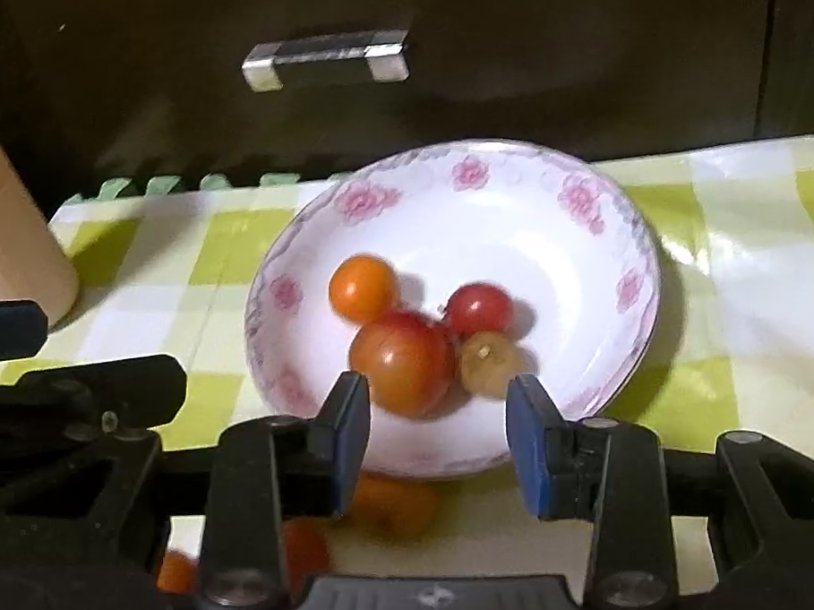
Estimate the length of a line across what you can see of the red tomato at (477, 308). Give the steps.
Actual span: about 2.9 cm
Edges: (444, 312), (512, 305)
Apparent span = sqrt((512 - 444)^2 + (312 - 305)^2) = 68 px
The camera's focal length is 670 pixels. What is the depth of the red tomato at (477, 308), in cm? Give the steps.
Depth = focal length * actual span / apparent span = 670 * 2.9 / 68 = 28.6 cm
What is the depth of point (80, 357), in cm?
34.1
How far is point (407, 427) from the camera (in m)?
0.272
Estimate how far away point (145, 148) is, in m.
0.429
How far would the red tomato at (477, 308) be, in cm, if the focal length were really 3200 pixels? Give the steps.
Depth = focal length * actual span / apparent span = 3200 * 2.9 / 68 = 136.5 cm
